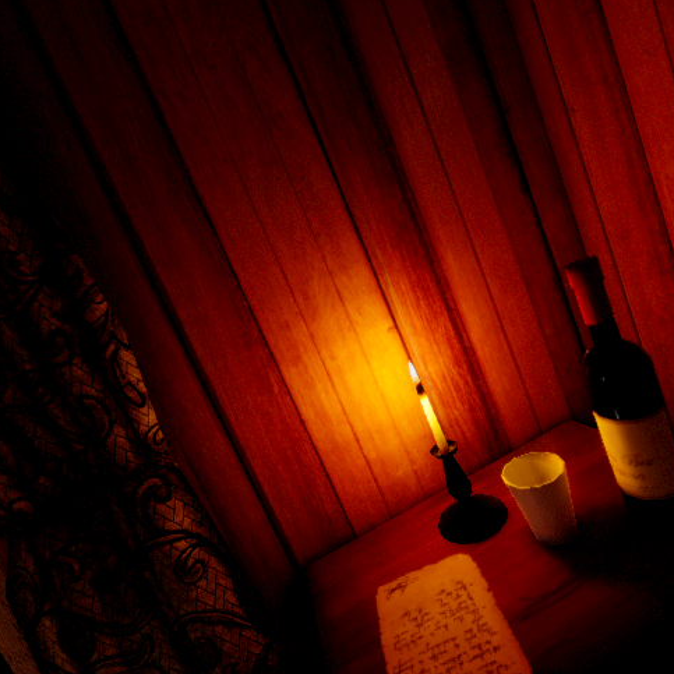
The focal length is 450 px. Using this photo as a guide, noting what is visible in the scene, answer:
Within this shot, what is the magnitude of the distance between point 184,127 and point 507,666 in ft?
3.68

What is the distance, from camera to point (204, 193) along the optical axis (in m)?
0.97

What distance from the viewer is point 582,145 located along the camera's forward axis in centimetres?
103

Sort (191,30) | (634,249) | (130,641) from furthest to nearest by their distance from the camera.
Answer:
1. (634,249)
2. (191,30)
3. (130,641)

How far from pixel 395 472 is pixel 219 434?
0.44m

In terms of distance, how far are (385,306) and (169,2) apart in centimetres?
79

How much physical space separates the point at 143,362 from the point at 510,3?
3.93 ft

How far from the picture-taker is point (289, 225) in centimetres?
101

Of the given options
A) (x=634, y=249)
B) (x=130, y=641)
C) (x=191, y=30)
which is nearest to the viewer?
(x=130, y=641)

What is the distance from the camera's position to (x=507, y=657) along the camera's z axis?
66cm

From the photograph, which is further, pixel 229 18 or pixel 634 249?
pixel 634 249

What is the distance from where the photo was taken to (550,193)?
3.71 feet

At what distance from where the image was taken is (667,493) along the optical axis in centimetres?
73

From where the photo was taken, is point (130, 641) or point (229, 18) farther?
point (229, 18)

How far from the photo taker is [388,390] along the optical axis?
1.09m

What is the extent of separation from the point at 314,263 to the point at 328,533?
65 centimetres

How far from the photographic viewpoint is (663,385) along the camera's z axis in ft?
3.66

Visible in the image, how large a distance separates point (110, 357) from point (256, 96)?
63 cm

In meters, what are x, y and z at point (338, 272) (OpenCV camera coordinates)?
(0.00, -0.15, 1.04)

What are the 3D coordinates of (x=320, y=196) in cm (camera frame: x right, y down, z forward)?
(-4, -32, 102)

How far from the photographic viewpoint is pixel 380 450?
1099 millimetres

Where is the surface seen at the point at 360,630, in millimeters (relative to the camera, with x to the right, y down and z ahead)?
(44, 533, 822)

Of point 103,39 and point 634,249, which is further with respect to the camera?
point 634,249
